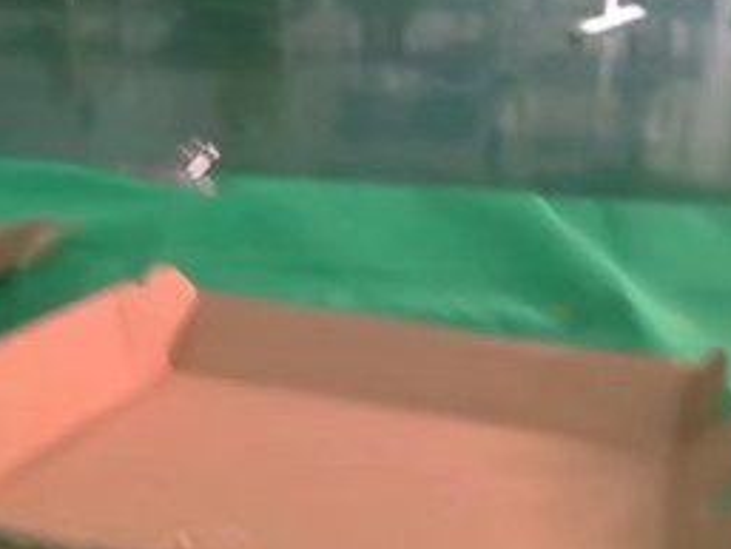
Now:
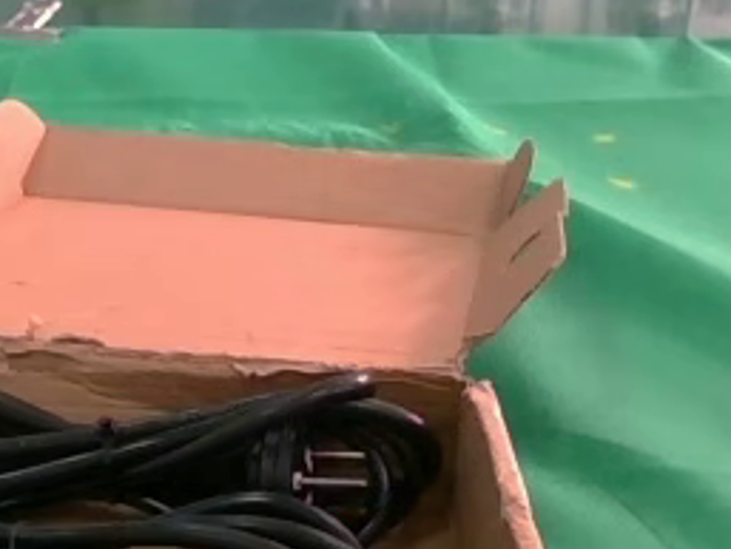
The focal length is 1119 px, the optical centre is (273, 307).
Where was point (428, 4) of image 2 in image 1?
[574, 126]
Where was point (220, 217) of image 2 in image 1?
[378, 409]
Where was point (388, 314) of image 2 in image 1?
out of view
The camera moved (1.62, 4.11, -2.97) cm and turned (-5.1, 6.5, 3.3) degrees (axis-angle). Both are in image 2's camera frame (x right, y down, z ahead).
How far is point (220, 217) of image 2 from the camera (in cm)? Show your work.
Match in image 1: (378, 409)
Lens distortion: small
Without the rotation = (378, 409) rotated by (5.1, -6.5, -3.3) degrees = (253, 306)
Parallax in y = 306 - 217 = 89 px
Pixels from centre = 306 - 307 = -1 px
Depth = (focal length × move down - pixels from centre × move ahead) / parallax = (1119 × 4.11 - (-1) × (-2.97)) / 89 = (4599.09 - 2.97) / 89 = 4596.12 / 89 = 51.6 cm
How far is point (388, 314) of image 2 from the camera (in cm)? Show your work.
Match in image 1: out of view, so can't triangulate
Estimated depth ≈ 42.1 cm
